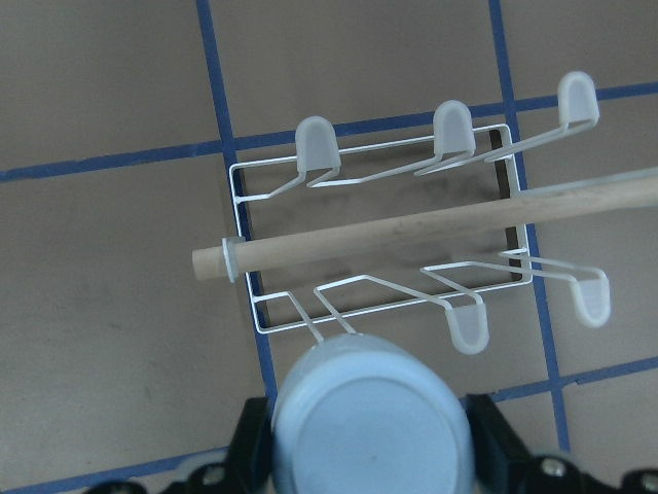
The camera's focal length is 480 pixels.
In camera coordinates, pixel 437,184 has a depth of 393mm.
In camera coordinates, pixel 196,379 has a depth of 374mm.
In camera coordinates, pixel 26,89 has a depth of 355mm.
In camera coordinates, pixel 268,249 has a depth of 207mm.
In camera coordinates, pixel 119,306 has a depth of 366mm.
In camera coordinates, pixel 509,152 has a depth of 328mm.
